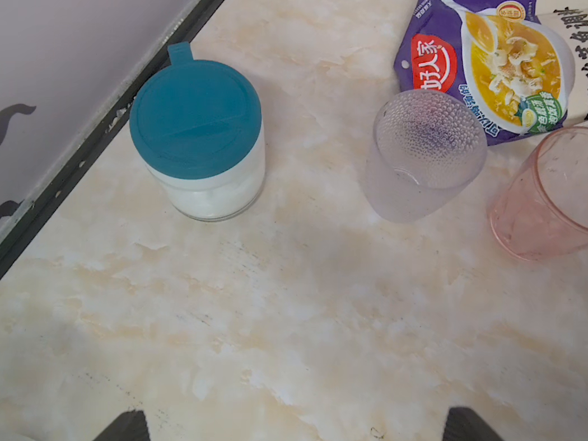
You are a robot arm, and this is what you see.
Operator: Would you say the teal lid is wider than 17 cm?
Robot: No.
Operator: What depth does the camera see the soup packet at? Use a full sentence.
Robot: The range from the camera to the soup packet is 34.6 cm.
